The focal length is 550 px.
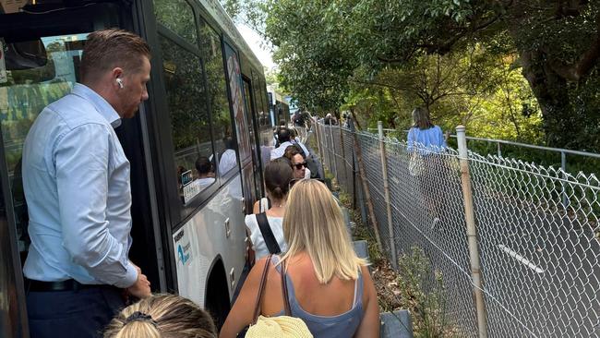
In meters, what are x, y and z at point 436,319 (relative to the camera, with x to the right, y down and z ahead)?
(1.13, 1.24, 4.54)

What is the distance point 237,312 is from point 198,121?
2.02m

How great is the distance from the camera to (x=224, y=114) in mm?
5379

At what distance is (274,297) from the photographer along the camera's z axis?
2402 mm

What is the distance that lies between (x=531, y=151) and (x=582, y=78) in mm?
1959

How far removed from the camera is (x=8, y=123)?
279cm

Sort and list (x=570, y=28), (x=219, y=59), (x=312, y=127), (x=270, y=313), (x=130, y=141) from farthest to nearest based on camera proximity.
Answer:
(x=312, y=127) → (x=570, y=28) → (x=219, y=59) → (x=130, y=141) → (x=270, y=313)

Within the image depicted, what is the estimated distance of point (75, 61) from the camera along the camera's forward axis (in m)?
3.07

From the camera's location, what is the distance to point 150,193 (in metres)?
2.81

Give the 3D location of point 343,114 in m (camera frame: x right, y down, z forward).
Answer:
(1.99, -2.49, 24.78)

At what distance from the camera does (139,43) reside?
233cm

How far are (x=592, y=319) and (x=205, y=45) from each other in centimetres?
410

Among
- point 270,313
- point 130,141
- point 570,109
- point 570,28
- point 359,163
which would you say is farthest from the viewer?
point 570,109

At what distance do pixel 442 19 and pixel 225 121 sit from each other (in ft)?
13.3

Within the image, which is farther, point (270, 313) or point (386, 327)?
point (386, 327)

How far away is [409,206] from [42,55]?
3669mm

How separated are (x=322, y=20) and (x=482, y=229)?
537 cm

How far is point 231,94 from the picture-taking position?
5926mm

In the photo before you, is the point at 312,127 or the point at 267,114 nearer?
the point at 267,114

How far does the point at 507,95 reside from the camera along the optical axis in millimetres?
18844

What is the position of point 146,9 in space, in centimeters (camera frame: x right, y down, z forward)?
(-82, -85, 293)

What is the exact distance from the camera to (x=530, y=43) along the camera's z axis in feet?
35.3

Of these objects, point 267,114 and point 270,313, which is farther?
point 267,114
